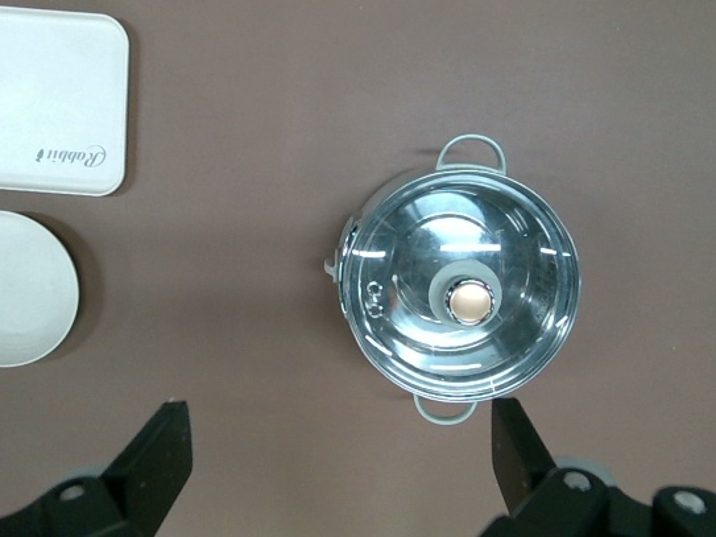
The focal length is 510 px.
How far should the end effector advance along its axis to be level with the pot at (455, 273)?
About 319 mm along the axis.
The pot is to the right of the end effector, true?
yes
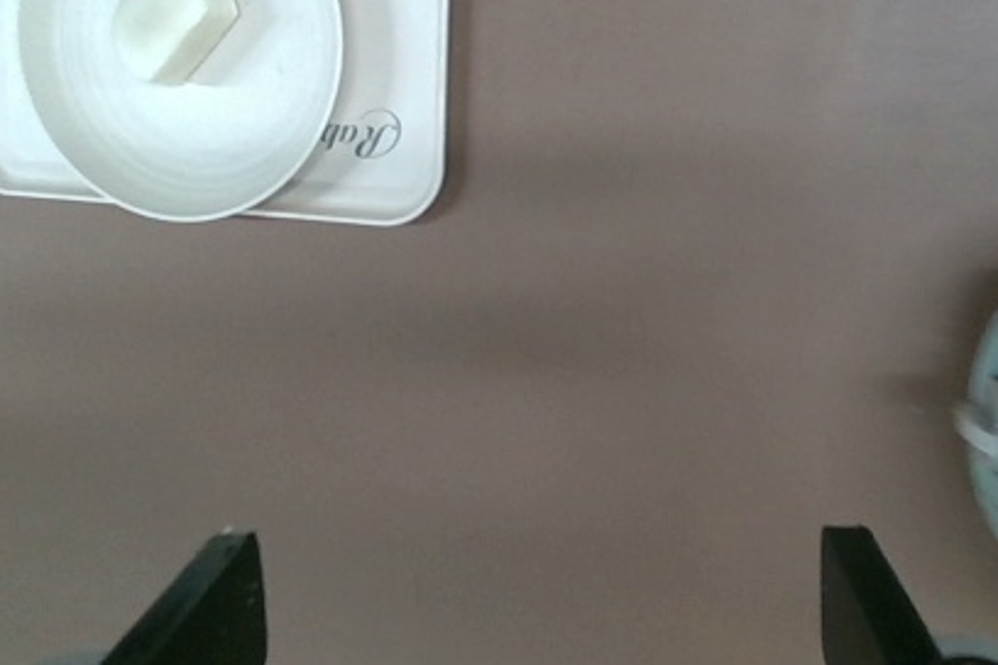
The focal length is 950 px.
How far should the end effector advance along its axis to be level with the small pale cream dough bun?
About 345 mm along the axis.
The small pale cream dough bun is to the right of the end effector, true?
no
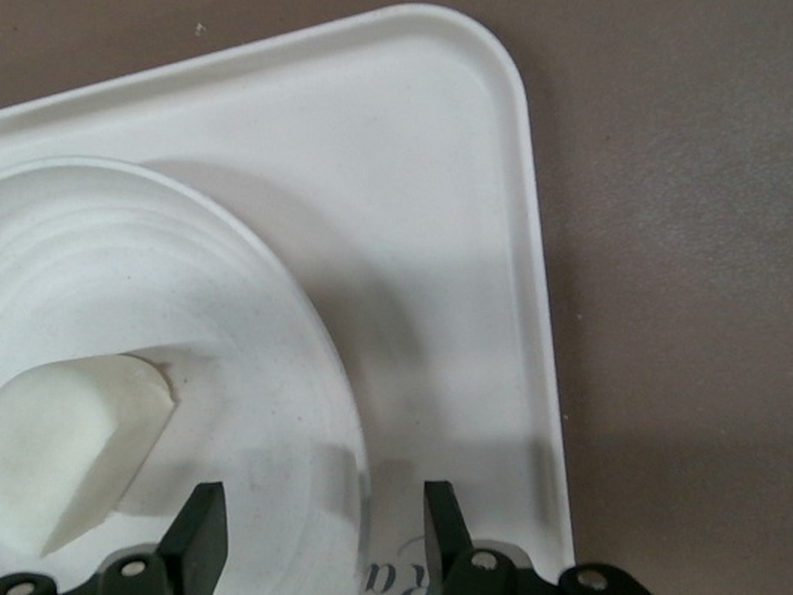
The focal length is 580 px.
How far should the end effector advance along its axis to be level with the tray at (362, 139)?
About 23 mm along the axis.
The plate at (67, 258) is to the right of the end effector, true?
no
